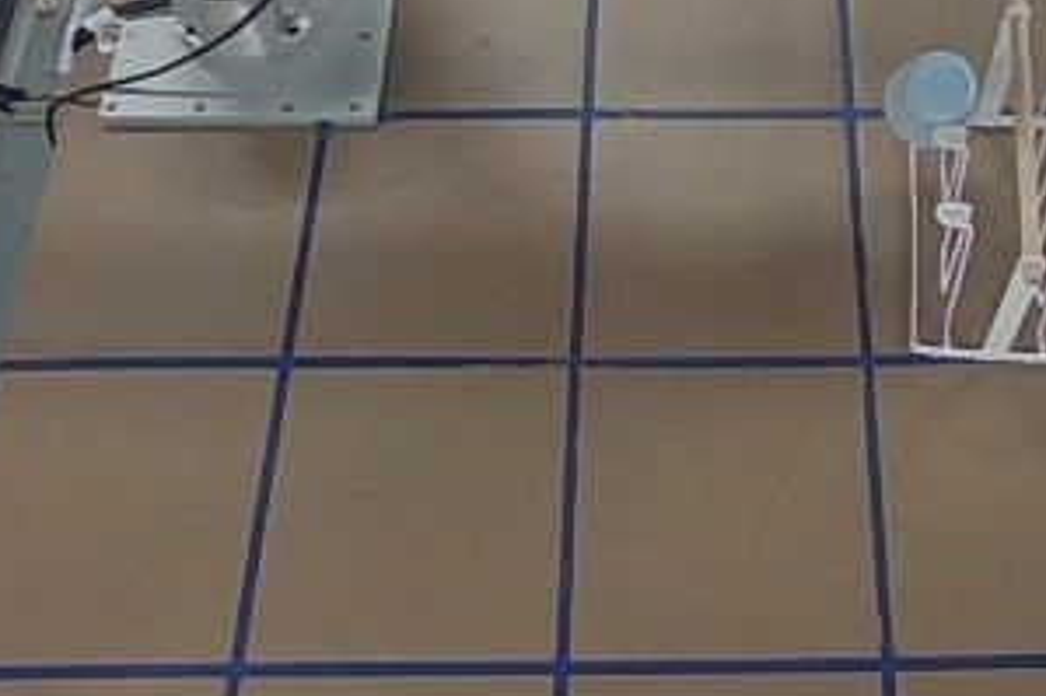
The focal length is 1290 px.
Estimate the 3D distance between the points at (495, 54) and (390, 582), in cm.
48.7
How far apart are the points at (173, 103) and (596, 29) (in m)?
0.39
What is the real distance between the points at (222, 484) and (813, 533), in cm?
46.4
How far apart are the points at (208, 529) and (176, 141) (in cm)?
36.0
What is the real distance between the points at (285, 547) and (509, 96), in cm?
43.5
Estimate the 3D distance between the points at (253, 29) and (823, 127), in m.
0.52
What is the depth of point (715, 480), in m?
1.01
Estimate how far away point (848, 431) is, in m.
1.03
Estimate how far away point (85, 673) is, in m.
0.94
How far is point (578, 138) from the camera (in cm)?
116.9
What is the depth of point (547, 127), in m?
1.17
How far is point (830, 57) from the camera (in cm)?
120.9
